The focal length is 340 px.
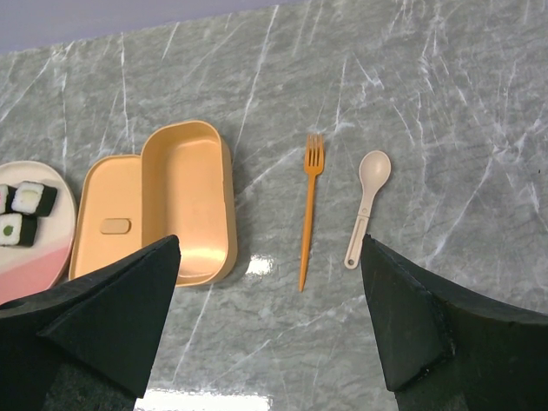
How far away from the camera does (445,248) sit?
1.157 feet

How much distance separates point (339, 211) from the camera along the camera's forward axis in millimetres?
385

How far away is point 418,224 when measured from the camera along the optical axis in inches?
14.35

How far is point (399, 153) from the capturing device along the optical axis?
38.7cm

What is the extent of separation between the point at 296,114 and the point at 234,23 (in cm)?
17.4

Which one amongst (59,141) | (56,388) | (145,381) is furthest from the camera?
(59,141)

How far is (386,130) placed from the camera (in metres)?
0.396

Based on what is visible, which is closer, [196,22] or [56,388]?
[56,388]

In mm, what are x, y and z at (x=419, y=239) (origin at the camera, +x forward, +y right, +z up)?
(360, 155, -36)

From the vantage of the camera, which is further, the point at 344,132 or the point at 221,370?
the point at 344,132

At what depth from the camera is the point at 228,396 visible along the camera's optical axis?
36.2 centimetres

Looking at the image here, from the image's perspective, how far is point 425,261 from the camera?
1.162 ft

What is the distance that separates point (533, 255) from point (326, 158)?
0.234 metres

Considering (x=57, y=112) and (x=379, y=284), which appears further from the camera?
(x=57, y=112)

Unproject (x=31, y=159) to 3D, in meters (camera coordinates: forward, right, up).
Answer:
(0.494, -0.350, 0.067)

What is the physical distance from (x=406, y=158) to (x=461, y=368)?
1.145 feet

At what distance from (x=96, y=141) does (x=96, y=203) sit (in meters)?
0.095

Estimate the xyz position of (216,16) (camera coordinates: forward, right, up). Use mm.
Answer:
(488, -83, 272)

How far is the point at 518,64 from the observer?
38.3 centimetres

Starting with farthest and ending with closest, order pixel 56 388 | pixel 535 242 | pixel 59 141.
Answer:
pixel 59 141 > pixel 535 242 > pixel 56 388

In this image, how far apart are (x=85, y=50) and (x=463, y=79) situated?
537 millimetres

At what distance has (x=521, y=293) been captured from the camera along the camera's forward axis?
0.329m

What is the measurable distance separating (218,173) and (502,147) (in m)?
0.324
